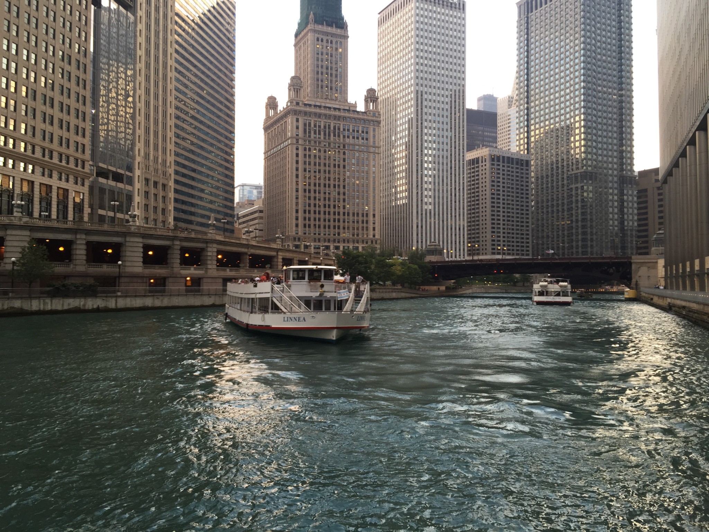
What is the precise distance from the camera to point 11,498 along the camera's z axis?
38.3ft

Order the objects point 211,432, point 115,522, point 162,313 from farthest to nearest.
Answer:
point 162,313, point 211,432, point 115,522

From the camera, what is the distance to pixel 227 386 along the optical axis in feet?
77.2

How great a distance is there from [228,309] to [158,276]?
31.0 m

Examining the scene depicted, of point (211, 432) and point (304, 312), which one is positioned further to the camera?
point (304, 312)

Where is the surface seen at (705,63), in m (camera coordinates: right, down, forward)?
(51.98, -30.03, 74.88)

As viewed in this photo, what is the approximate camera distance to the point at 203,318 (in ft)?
191

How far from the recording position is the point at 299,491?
12.2 metres

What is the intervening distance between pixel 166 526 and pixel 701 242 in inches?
3457

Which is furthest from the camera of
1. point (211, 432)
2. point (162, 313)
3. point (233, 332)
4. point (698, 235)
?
point (698, 235)

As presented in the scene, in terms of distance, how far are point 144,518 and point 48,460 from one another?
16.3ft

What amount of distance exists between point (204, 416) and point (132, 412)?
286cm

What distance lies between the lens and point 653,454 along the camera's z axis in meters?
14.6

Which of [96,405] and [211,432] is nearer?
[211,432]

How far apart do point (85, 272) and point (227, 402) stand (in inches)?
2434

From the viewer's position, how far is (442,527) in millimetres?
10625

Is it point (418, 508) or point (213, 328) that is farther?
point (213, 328)

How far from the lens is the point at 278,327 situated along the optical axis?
39.8 meters

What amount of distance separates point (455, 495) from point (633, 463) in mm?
5585

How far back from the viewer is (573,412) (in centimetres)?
1906

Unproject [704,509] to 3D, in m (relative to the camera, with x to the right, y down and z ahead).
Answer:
(7.81, 5.44, 11.28)

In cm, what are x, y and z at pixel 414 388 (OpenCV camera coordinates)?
(273, 557, 2300)

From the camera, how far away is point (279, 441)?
51.7ft
